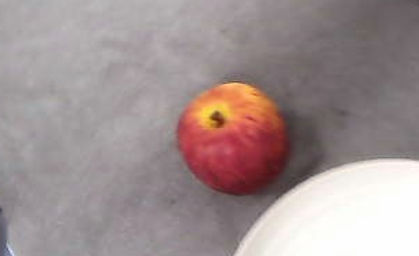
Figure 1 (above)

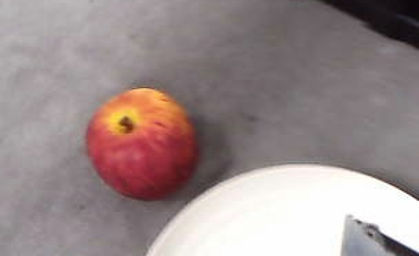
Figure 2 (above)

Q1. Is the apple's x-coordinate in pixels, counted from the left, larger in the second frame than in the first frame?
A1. No.

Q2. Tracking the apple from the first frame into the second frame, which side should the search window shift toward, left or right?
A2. Left.

